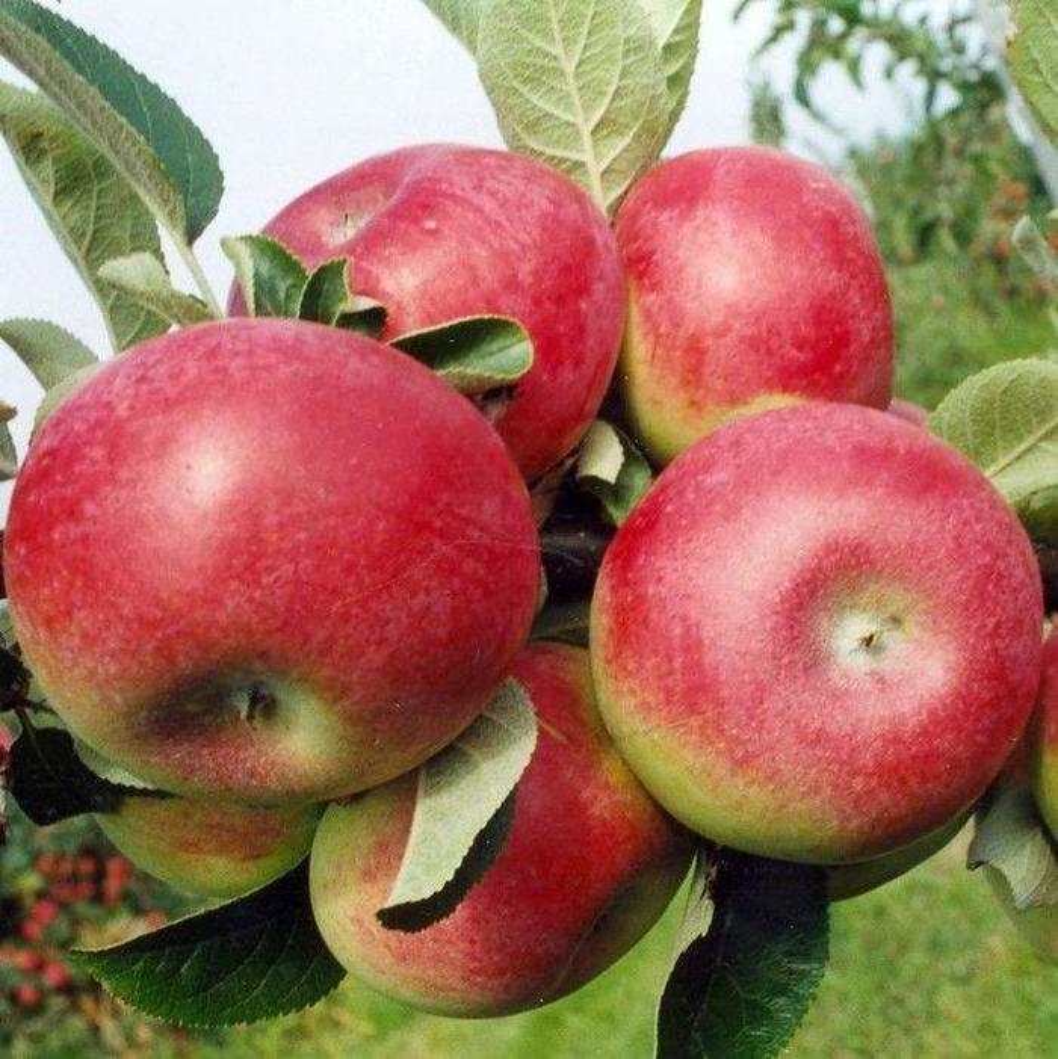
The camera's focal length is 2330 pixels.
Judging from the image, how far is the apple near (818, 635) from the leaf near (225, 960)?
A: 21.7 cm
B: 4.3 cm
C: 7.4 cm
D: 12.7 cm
D: 12.7 cm
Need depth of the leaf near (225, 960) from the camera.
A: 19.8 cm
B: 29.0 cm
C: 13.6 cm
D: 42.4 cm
D: 42.4 cm
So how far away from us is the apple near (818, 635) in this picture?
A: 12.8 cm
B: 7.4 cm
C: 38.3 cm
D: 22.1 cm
C: 38.3 cm
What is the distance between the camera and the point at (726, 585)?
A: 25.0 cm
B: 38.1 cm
B: 38.1 cm
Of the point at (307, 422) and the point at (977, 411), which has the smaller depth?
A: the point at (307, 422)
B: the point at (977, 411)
A: the point at (307, 422)
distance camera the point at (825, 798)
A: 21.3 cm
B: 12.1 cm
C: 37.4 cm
C: 37.4 cm
